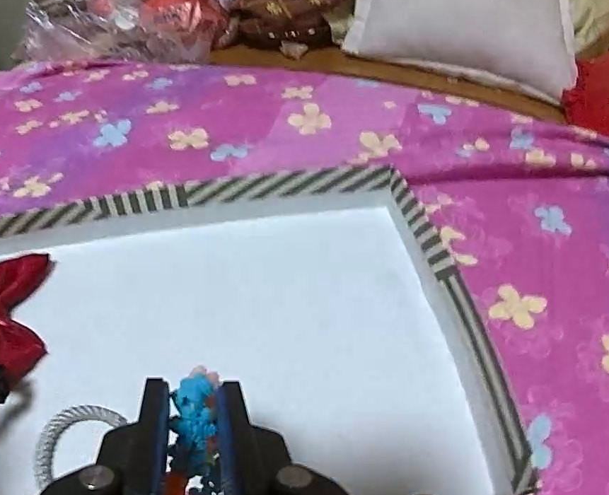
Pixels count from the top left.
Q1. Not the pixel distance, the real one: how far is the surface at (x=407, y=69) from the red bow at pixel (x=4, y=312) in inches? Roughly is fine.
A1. about 26 in

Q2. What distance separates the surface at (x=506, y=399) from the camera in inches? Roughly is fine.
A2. about 7 in

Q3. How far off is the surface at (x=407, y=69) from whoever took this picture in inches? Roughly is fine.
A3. about 26 in

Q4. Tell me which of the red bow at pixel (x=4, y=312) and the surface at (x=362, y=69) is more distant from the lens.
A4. the surface at (x=362, y=69)

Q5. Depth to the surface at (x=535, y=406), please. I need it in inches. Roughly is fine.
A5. about 8 in

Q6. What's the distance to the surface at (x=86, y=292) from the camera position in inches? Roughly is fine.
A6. about 10 in

